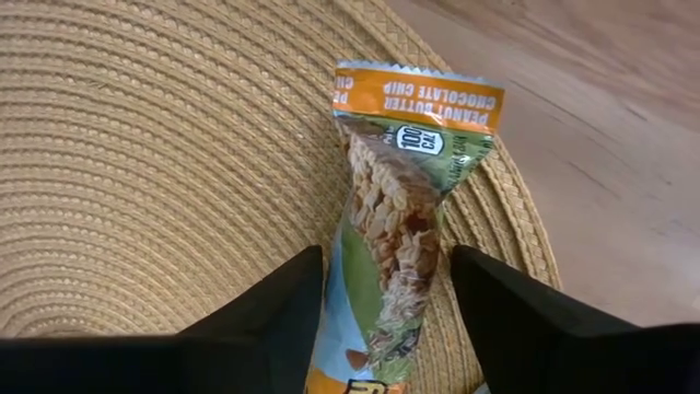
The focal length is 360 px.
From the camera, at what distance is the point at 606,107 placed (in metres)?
0.106

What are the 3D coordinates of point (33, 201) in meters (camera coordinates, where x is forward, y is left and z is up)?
(0.138, 0.127, -0.001)

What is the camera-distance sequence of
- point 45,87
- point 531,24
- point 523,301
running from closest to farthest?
point 523,301, point 531,24, point 45,87

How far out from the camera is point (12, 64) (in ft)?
0.402

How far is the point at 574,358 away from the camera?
55 millimetres

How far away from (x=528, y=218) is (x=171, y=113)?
12.7 centimetres

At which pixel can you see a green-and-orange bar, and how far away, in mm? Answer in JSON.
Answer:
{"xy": [399, 197], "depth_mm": 83}

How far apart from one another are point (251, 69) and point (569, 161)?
0.107 metres

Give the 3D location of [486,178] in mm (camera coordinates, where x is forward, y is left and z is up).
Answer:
(113, -42, 6)

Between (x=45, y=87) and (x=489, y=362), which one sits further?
(x=45, y=87)

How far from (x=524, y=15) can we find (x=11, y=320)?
235 mm

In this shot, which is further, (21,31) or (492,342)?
(21,31)

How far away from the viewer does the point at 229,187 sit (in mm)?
125

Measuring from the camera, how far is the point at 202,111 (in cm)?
11.9

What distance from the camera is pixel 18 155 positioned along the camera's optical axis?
0.434 ft

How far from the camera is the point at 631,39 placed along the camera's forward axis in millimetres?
101

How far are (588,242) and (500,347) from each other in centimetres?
6.5

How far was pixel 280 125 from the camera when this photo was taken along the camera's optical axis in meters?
0.117
